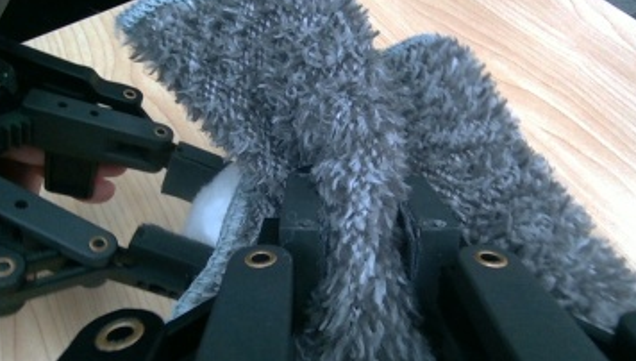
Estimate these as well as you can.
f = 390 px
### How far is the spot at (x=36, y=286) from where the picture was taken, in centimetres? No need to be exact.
Maybe 11 cm.

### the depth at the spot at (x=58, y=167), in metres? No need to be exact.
Approximately 0.15 m.

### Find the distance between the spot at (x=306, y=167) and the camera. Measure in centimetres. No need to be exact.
Around 9 cm.

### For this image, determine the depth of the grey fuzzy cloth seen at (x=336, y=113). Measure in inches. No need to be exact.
Somewhere near 4 in.

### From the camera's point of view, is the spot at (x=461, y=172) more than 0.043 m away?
Yes

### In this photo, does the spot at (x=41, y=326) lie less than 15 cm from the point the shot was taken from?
No

